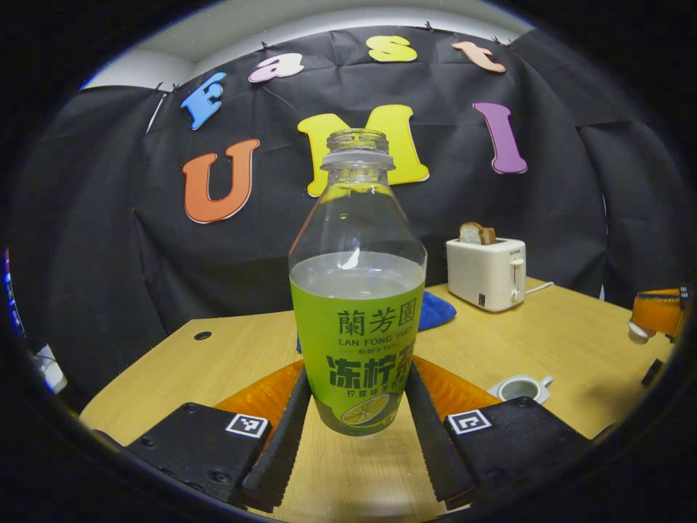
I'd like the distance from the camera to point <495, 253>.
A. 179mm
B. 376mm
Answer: B
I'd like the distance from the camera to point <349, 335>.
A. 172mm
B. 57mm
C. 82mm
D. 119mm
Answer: C
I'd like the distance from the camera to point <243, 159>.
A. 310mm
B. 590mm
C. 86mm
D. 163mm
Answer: B
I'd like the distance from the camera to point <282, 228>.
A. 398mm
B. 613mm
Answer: B
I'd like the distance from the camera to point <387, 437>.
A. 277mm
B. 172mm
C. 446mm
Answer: B
